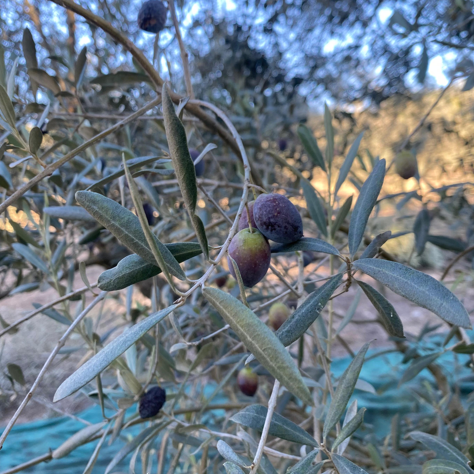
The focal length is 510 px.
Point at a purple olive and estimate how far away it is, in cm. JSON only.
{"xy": [250, 256], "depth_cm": 18.3}
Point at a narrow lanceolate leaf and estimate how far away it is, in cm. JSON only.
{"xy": [183, 165], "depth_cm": 16.5}
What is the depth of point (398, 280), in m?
0.17
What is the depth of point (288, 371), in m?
0.14
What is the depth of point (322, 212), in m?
0.27
